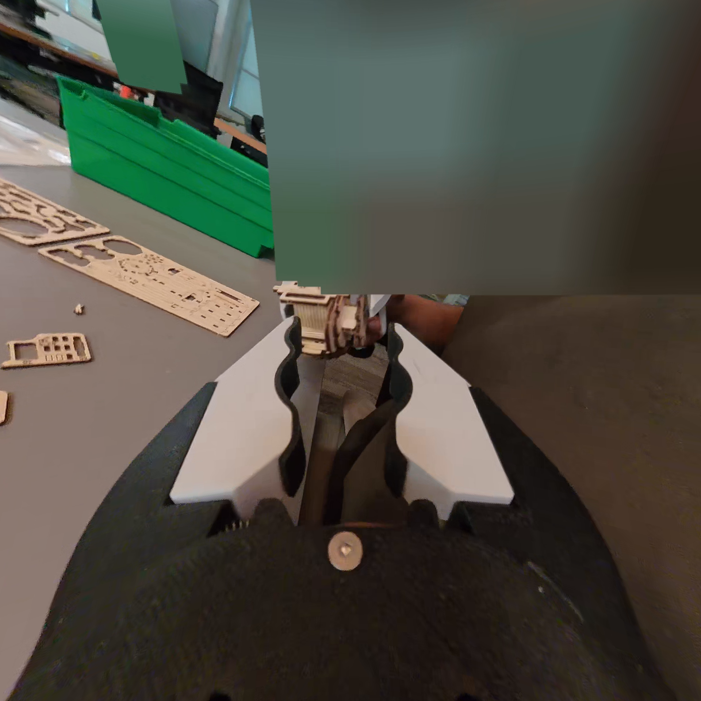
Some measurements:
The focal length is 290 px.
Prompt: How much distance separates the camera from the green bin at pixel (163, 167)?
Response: The camera is 39.3 cm from the green bin at pixel (163, 167).

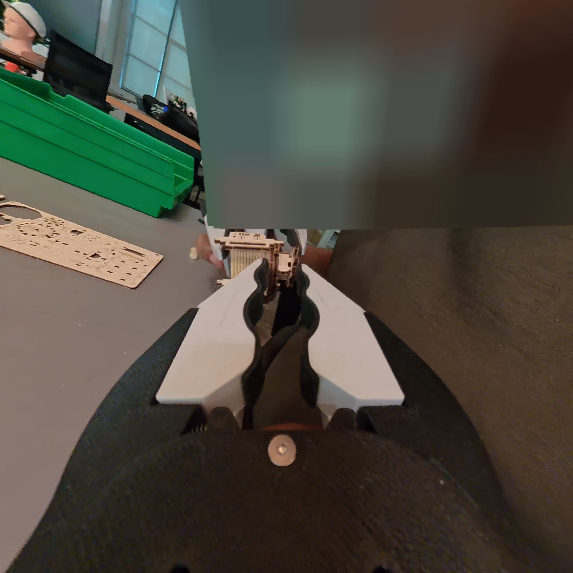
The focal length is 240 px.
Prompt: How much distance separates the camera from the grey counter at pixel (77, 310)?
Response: The camera is 20.0 cm from the grey counter at pixel (77, 310).

